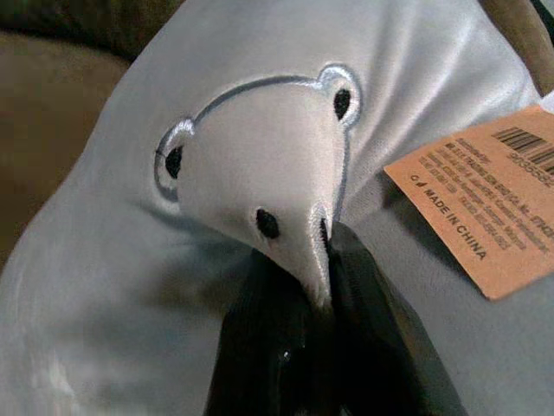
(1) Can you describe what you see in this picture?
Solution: A soft, pale grey plush item with an embroidered animal face is seen up close, with a brown card tag on the right and dark gripper fingers at the bottom.
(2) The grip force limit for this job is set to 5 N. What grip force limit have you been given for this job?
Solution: The grip force limit is 5 N.
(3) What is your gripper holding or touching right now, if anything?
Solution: My gripper is pinching the fabric at the lower part of the embroidered face.
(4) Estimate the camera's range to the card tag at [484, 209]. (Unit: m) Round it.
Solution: 0.09
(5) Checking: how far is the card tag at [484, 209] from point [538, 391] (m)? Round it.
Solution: 0.04
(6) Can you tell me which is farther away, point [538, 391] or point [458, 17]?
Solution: point [458, 17]
